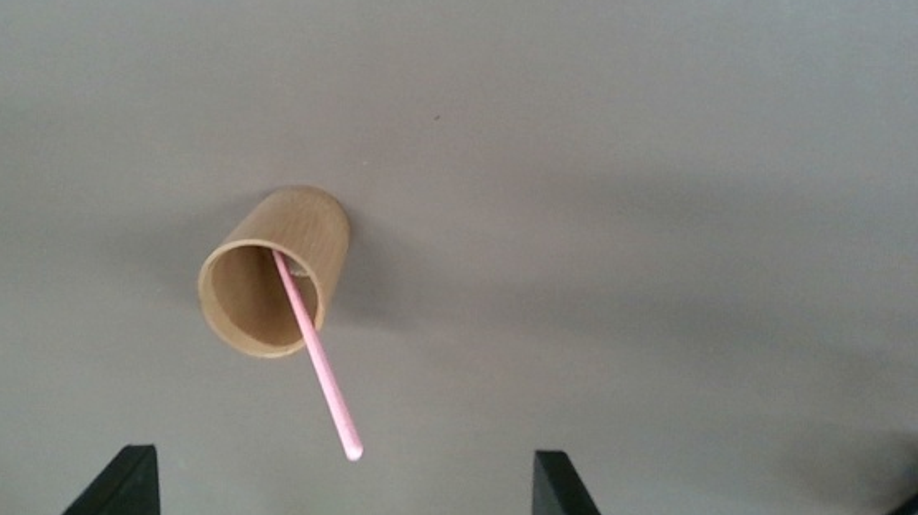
Input: If only the right half of the picture were kept, would the wooden cup be cropped out?
Output: yes
Input: Is 'go left' good advice for getting the gripper to the wooden cup, judging by the camera view?
Output: yes
